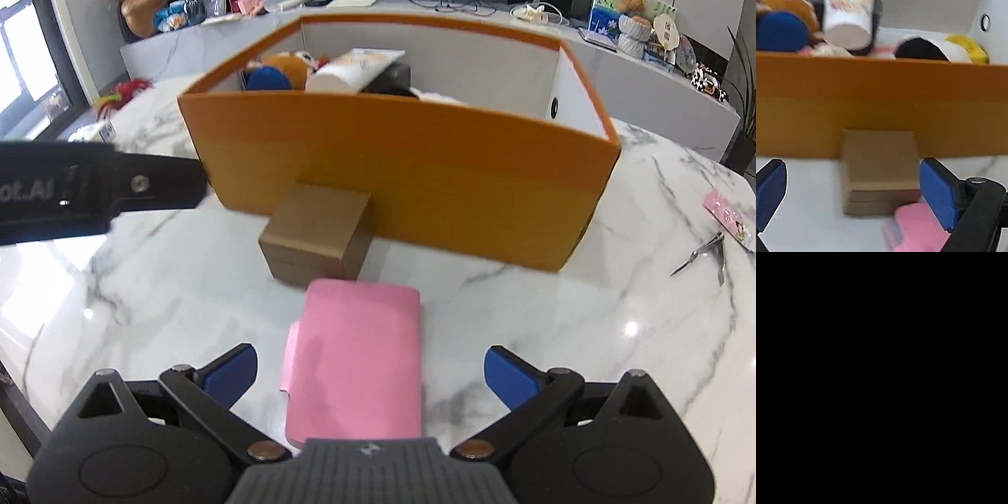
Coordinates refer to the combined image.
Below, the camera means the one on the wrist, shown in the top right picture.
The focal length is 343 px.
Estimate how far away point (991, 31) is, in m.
0.419
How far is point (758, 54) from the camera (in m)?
0.222
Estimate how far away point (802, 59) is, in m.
0.226
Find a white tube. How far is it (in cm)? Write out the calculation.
Position in the image: (847, 11)
Opposite edges: (822, 16), (874, 18)
Size in pixels = sqrt((874 - 822)**2 + (18 - 16)**2) = 52 px
Actual size ~ 4.8 cm
Depth = focal length * actual size / size in pixels = 343 * 4.8 / 52 = 31.7 cm
